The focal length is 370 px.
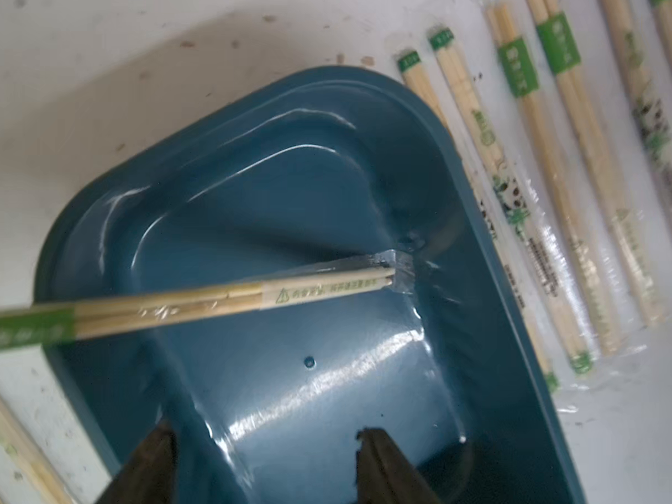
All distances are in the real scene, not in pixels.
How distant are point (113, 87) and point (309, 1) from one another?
0.105 metres

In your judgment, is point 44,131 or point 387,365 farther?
point 387,365

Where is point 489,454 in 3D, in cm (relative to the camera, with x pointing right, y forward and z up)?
(7.8, 21.9, -10.0)

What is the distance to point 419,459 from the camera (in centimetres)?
23.3

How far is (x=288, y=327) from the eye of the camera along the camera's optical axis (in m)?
0.199

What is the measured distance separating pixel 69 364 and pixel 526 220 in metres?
0.239

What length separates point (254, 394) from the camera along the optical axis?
0.655ft

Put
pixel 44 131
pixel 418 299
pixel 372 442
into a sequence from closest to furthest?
pixel 372 442 < pixel 44 131 < pixel 418 299

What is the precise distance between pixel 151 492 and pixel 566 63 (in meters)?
0.264

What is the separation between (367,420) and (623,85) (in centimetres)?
22.8

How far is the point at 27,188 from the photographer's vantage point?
157 mm

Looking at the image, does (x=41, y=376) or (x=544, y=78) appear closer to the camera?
(x=41, y=376)

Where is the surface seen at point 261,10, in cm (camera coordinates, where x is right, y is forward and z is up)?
(-3.8, 17.6, 11.2)

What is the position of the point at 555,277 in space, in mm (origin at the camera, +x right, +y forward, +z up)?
(123, 244, -13)

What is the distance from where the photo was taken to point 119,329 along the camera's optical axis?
0.124m

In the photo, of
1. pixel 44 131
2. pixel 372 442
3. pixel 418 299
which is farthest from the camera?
pixel 418 299

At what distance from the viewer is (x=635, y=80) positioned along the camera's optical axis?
239 millimetres

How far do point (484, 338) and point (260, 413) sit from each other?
0.387 ft

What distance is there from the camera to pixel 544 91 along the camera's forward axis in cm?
22.4

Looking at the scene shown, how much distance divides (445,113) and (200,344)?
17.4 cm

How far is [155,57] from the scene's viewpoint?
16.5 cm

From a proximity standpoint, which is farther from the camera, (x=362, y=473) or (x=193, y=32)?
(x=193, y=32)

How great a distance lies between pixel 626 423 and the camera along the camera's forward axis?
276mm
